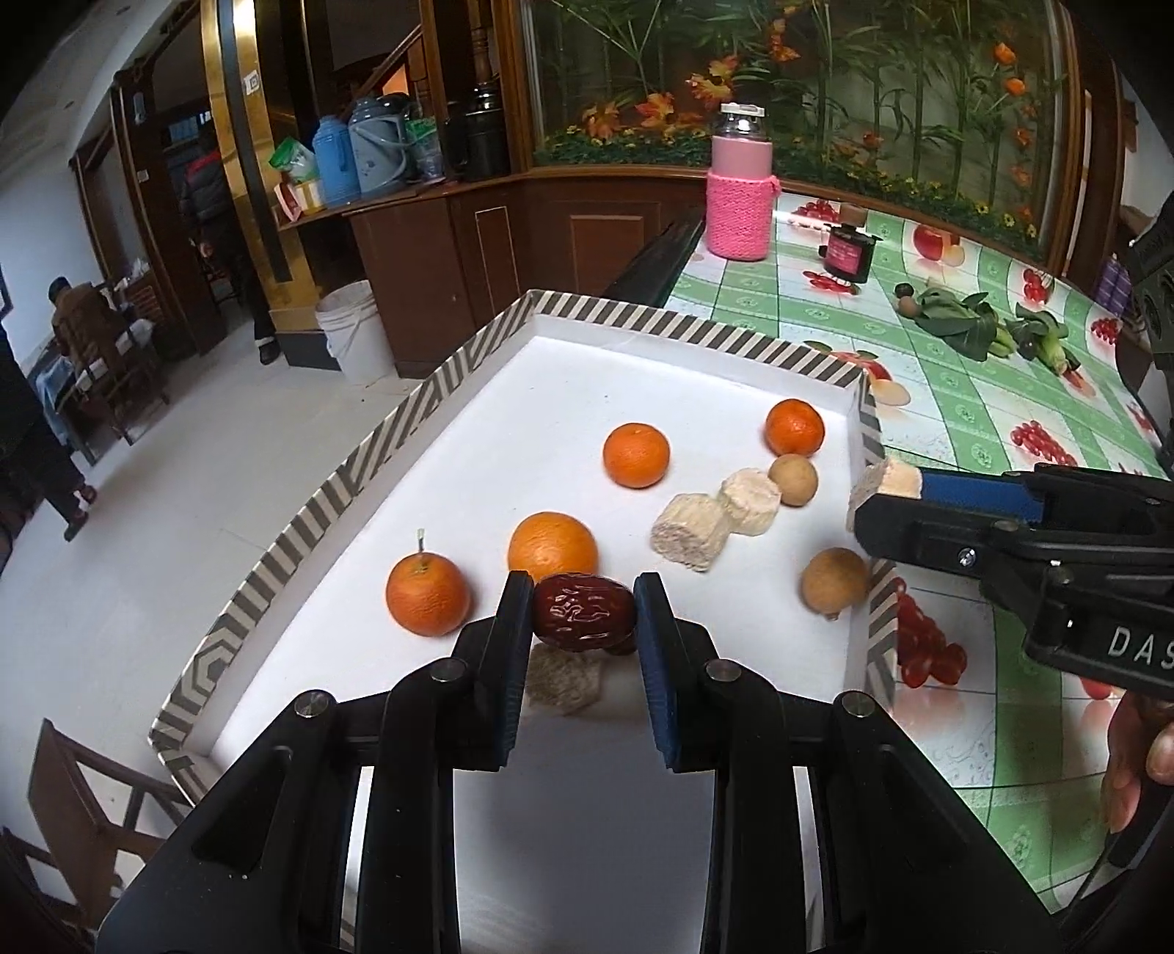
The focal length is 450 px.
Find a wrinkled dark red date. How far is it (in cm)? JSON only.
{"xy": [580, 610], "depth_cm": 10.9}
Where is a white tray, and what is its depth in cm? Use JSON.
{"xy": [580, 846], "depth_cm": 10.9}
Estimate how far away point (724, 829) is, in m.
0.046
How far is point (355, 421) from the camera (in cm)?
153.4
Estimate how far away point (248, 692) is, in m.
0.134
